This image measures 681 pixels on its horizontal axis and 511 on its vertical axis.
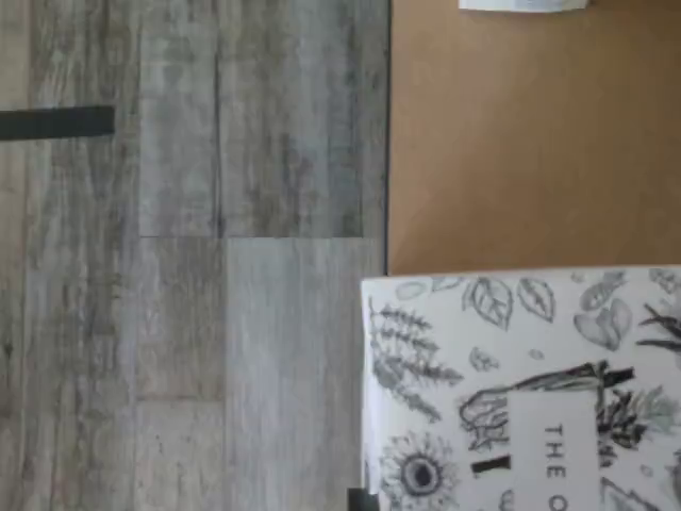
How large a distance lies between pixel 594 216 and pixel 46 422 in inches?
12.95

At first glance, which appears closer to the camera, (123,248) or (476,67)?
(476,67)

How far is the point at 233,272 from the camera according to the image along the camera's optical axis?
0.382m

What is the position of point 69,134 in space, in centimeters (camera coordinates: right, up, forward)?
(-17.0, 8.0, 39.3)

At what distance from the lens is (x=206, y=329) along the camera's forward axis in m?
0.382

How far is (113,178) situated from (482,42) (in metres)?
0.229

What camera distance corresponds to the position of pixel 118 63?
392 mm

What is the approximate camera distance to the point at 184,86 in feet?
1.273

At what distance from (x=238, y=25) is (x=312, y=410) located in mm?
234

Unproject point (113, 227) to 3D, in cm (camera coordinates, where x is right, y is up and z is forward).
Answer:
(-14.2, 2.4, 38.8)

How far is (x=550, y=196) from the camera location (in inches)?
11.70

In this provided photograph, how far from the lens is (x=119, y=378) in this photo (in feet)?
1.260

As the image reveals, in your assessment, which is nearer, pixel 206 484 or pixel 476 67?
pixel 476 67

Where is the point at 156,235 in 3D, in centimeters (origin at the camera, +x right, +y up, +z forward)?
(-11.6, 1.9, 38.5)

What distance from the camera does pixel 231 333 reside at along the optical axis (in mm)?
380

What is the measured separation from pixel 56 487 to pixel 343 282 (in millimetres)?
210

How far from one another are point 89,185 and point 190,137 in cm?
6.8

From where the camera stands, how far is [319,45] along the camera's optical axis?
1.258ft

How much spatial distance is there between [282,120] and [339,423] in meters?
0.182

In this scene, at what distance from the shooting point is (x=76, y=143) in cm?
39.2

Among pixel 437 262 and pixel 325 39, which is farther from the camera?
pixel 325 39
